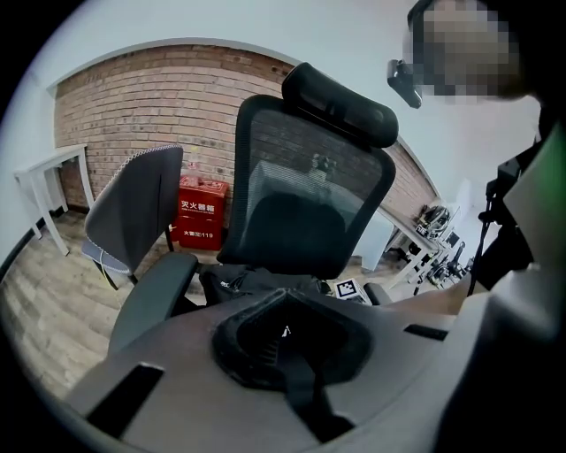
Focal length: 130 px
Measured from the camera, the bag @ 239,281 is 384 millimeters away.
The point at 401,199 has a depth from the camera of 1403 millimeters.
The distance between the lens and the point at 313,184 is 368 millimeters.
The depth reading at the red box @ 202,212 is 799 millimeters.
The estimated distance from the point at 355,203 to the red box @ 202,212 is 855 millimeters.
